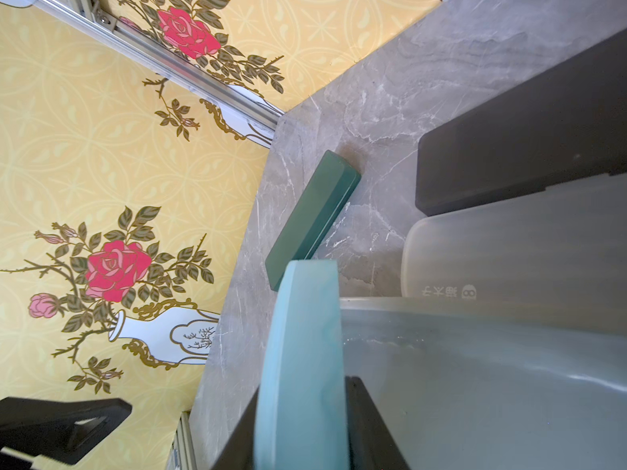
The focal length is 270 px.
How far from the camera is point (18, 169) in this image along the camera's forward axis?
0.488 metres

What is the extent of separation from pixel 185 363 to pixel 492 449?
2.196 ft

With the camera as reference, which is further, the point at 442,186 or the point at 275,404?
the point at 442,186

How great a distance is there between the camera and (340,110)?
1.421 ft

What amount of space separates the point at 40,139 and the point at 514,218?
750mm

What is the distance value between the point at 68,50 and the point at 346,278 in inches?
26.88

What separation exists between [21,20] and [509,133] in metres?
0.791

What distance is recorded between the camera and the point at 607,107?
147 mm

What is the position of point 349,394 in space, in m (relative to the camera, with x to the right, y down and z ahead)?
(0.011, 0.046, 0.084)

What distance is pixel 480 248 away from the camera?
186 millimetres

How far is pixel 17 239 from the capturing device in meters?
0.490

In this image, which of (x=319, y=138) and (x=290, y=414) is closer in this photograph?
(x=290, y=414)

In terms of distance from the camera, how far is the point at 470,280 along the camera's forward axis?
18.7 centimetres

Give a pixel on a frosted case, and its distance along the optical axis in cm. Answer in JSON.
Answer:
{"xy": [516, 244], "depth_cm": 17.1}

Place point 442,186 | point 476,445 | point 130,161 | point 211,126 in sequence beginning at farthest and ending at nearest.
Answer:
point 211,126
point 130,161
point 442,186
point 476,445

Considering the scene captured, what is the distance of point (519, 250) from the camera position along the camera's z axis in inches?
6.62

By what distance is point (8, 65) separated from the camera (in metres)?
0.475

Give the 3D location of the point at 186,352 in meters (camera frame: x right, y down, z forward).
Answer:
(-0.314, 0.270, 0.648)
